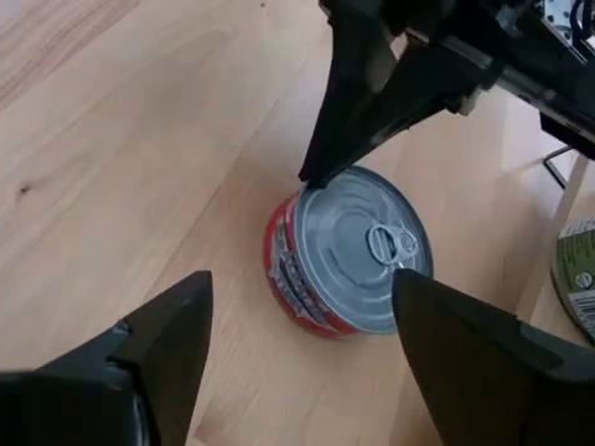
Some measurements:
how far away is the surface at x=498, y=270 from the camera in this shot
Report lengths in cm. Approximately 31.2 cm.
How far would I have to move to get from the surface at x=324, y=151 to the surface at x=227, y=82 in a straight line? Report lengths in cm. Around 8.7 cm.
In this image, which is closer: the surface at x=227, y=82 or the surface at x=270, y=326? Should be the surface at x=270, y=326.
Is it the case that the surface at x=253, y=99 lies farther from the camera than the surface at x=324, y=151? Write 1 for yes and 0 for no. 1
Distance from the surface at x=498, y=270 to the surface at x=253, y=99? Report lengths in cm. That's roughly 21.9 cm.
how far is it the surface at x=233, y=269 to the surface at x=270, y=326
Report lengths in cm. Best guess: 3.3 cm.
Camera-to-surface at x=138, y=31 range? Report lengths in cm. 21.6 cm, roughly.
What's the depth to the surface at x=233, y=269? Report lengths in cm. 19.7 cm from the camera.
